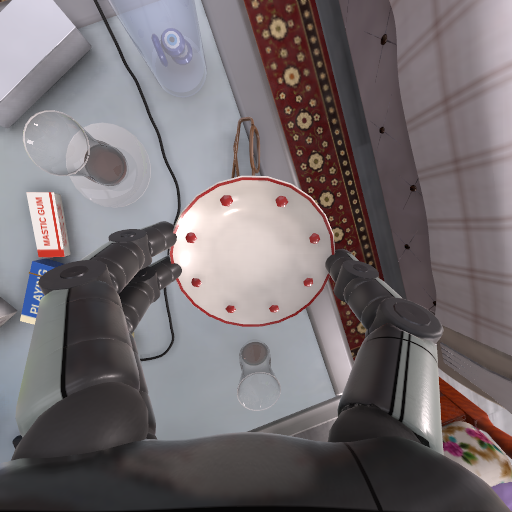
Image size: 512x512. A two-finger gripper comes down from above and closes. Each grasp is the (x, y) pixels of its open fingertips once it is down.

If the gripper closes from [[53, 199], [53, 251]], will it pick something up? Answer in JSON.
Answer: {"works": false, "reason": "too_narrow"}

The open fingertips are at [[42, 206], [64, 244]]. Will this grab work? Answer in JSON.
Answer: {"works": false, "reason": "too_narrow"}

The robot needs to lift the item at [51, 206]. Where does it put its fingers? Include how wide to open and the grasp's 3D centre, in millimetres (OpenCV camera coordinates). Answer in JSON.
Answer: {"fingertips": [[28, 224], [78, 227]], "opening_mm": 64, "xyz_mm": [-278, -42, 271]}

